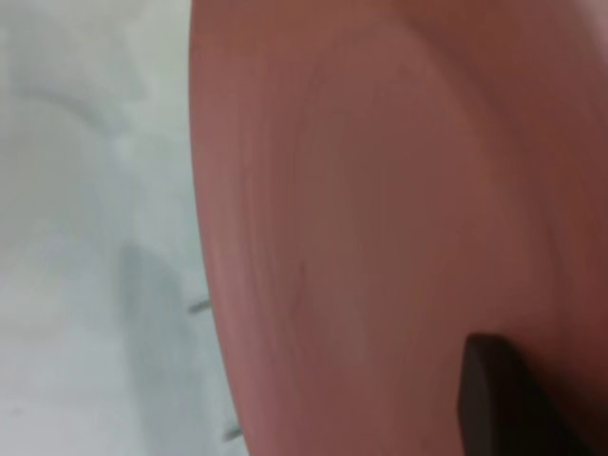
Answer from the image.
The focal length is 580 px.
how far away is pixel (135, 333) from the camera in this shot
0.380 m
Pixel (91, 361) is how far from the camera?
0.365 m
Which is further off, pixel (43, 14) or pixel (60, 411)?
pixel (43, 14)
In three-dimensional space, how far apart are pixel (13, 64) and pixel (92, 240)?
0.145 m
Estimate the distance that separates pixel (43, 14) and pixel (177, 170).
0.156 m
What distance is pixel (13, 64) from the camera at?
0.418 m
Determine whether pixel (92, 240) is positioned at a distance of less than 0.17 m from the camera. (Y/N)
N
